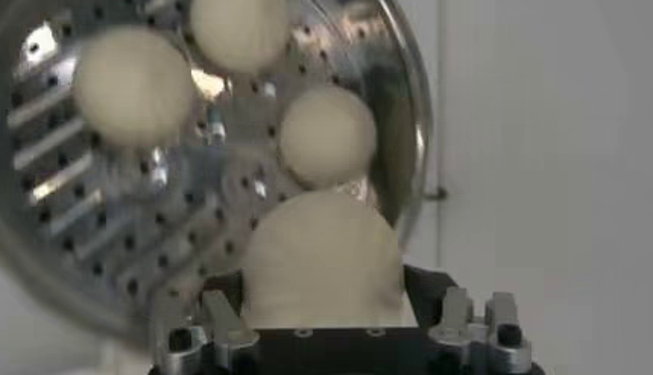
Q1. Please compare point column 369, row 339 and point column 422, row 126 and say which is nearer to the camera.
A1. point column 369, row 339

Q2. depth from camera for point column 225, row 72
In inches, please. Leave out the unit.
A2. 14.3

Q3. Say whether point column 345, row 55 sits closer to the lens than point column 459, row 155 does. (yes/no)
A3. Yes

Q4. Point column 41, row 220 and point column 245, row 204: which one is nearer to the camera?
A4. point column 41, row 220

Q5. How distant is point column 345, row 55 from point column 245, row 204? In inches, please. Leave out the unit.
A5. 5.5

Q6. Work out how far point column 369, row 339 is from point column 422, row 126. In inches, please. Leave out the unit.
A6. 8.6

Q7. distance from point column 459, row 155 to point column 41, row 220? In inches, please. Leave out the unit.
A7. 18.3

